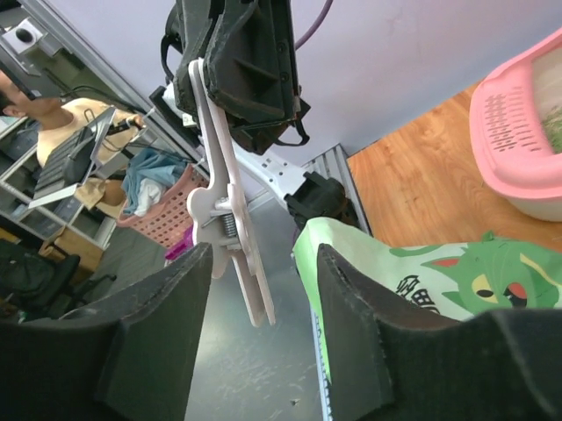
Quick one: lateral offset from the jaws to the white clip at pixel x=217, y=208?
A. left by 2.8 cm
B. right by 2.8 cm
A. left by 2.8 cm
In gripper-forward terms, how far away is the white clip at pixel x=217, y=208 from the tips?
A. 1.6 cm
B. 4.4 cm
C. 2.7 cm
B. 4.4 cm
